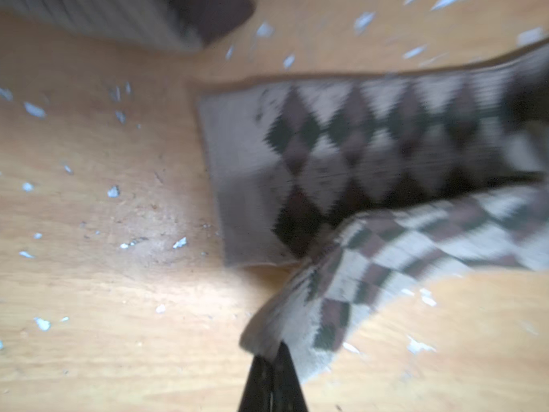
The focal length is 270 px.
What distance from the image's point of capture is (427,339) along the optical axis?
177mm

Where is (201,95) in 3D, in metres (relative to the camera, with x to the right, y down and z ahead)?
(-0.030, -0.042, 0.108)

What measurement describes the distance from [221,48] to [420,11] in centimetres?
8.5

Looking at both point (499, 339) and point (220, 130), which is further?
point (499, 339)

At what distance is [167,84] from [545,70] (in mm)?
173

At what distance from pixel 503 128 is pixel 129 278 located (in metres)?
0.194

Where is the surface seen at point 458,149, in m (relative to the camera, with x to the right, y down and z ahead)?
(0.089, -0.026, 0.135)

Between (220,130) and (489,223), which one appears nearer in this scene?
(220,130)

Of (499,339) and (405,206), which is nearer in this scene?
(405,206)

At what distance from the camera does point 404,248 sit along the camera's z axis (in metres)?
0.140

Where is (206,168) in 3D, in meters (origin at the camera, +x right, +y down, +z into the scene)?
(-0.030, -0.016, 0.118)

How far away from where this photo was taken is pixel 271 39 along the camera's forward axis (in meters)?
0.107

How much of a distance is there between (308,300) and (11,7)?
0.474 feet

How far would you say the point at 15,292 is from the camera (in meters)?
0.118

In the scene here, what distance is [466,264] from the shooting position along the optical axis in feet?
0.526

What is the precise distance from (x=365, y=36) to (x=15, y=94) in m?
0.140

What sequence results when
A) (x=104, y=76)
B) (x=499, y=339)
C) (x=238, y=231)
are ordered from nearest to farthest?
(x=104, y=76) < (x=238, y=231) < (x=499, y=339)

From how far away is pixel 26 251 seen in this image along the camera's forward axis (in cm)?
11.4

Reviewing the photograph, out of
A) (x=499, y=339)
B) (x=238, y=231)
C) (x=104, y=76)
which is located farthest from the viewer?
(x=499, y=339)

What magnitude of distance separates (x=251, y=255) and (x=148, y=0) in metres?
0.104

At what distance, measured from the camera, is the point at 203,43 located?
0.098 meters

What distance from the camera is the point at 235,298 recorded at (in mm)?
141

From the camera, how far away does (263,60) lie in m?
0.109
